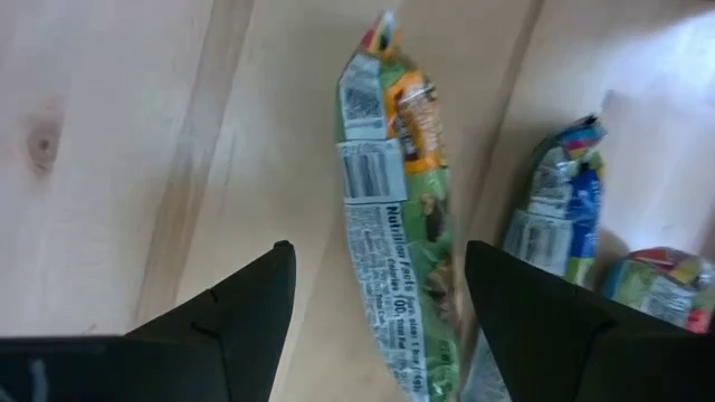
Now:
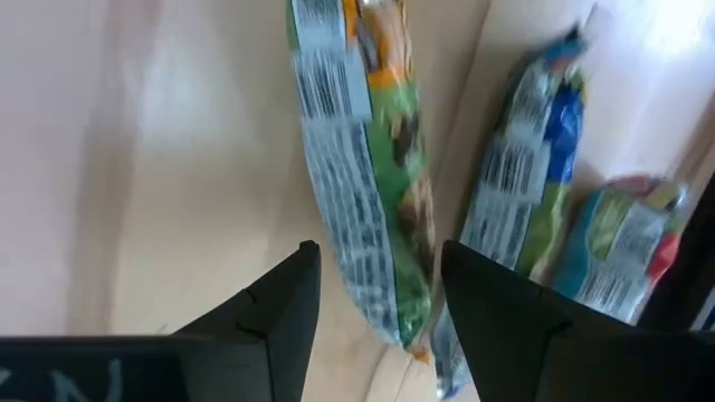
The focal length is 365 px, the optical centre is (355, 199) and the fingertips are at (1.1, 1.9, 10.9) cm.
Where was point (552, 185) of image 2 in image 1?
[574, 260]
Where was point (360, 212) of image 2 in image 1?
[393, 280]
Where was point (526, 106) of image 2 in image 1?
[547, 184]
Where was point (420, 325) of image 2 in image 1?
[449, 390]
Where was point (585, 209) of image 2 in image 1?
[610, 279]
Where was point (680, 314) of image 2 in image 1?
out of view
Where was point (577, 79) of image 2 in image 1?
[595, 161]
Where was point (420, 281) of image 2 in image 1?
[449, 345]
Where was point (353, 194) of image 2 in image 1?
[388, 263]
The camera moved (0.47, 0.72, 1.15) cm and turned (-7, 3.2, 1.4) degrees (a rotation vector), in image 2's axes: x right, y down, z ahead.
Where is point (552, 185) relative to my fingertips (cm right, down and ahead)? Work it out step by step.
Match in image 1: (574, 260)
Lens distortion: small
Corrected for the turn = (574, 260) rotated by (7, -3.2, -1.4) degrees = (546, 209)
Disparity in y = 209 - 185 = 24 px
Pixels from centre = 209 - 199 = 10 px
Depth = (focal length × move down - pixels from centre × move ahead) / disparity = (365 × 0.72 - 10 × 1.15) / 24 = (262.8 - 11.5) / 24 = 251.3 / 24 = 10.5 cm
Right of the camera = (x - centre x) × depth / focal length = (552 - 355) × 10.5 / 365 = 5.7 cm
Down from the camera = (y - centre y) × depth / focal length = (185 - 199) × 10.5 / 365 = -0.4 cm
From the fingertips = (right, down, depth) - fingertips = (5.7, -0.4, 10.5) - (1.1, 1.9, 10.9) = (4.6, -2.3, -0.4) cm
Between the fingers? no
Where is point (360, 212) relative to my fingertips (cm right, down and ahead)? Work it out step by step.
Match in image 1: (393, 280)
Lens distortion: small
Corrected for the turn = (393, 280) rotated by (7, -3.2, -1.4) degrees = (373, 233)
Disparity in y = 233 - 212 = 21 px
Pixels from centre = 233 - 199 = 34 px
Depth = (focal length × move down - pixels from centre × move ahead) / disparity = (365 × 0.72 - 34 × 1.15) / 21 = (262.8 - 39.1) / 21 = 223.7 / 21 = 10.7 cm
Right of the camera = (x - centre x) × depth / focal length = (360 - 355) × 10.7 / 365 = 0.1 cm
Down from the camera = (y - centre y) × depth / focal length = (212 - 199) × 10.7 / 365 = 0.4 cm
From the fingertips = (right, down, depth) - fingertips = (0.1, 0.4, 10.7) - (1.1, 1.9, 10.9) = (-1.0, -1.5, -0.2) cm
Between the fingers? maybe
